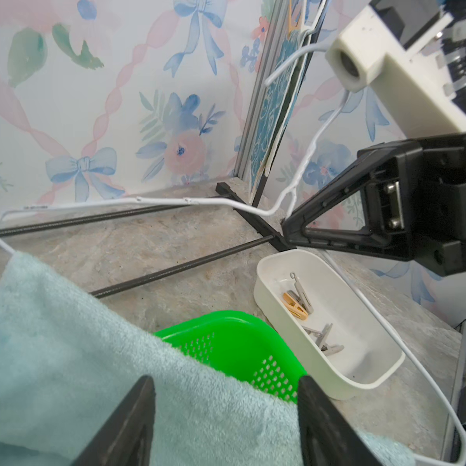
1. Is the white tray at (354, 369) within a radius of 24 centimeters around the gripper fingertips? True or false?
false
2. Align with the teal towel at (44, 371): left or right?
left
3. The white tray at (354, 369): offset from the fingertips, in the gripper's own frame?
The hand-frame displacement from the fingertips to the white tray at (354, 369) is 20.0 centimeters to the right, 28.3 centimeters down and 22.4 centimeters forward.
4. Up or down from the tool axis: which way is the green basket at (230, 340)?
It's down in the gripper's frame.
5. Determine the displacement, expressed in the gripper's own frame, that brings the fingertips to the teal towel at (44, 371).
Move the gripper 13.2 centimeters to the left, 7.4 centimeters down and 6.2 centimeters forward.
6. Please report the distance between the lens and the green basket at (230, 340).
It's roughly 32.9 centimeters from the lens.
